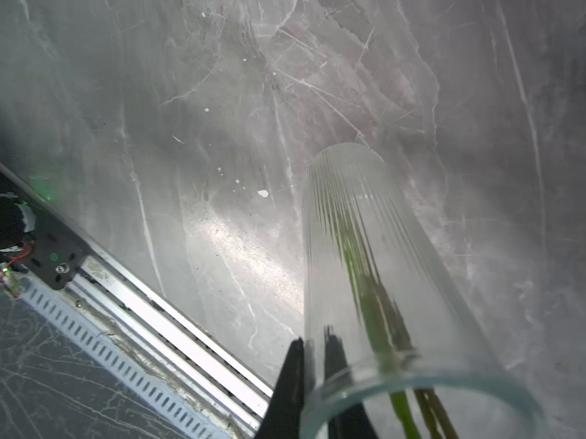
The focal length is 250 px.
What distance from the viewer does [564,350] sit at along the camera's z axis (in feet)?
0.964

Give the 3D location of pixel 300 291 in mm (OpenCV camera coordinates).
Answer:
(12, 89, 328)

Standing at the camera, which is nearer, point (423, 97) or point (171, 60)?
point (423, 97)

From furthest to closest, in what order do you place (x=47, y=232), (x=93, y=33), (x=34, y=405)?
(x=34, y=405) > (x=47, y=232) > (x=93, y=33)

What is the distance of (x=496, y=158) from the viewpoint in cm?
27.7

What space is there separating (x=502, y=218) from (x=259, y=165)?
0.307 metres

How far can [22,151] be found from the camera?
13.84 inches

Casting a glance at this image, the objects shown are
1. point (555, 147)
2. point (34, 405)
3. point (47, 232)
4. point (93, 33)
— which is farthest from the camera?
point (34, 405)

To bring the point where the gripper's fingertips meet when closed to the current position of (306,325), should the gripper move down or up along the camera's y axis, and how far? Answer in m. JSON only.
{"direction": "down", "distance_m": 0.081}

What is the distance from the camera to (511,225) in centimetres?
28.4

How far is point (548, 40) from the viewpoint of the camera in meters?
0.254

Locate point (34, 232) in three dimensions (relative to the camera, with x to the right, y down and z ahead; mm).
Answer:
(-330, 15, 349)

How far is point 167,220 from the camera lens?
33.8cm

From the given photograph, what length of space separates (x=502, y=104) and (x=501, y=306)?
0.772ft

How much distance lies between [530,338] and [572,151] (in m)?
0.226

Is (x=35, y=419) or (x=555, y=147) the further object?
(x=35, y=419)

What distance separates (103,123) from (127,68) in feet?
0.234

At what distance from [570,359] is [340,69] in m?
0.455

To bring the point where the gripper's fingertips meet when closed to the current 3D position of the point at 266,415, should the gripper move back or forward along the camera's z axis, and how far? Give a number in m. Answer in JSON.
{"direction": "back", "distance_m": 0.034}

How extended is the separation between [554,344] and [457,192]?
0.226 m

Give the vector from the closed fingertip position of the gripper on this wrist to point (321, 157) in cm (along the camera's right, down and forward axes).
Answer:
(3.0, -12.0, 20.7)

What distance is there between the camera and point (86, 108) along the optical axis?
333mm

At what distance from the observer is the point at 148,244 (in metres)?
0.346

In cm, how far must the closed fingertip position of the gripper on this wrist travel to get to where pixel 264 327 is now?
26.4

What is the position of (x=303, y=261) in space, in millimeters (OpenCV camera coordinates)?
(16, 51, 322)

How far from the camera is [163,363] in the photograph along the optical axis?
363 millimetres

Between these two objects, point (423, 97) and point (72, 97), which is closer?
point (423, 97)
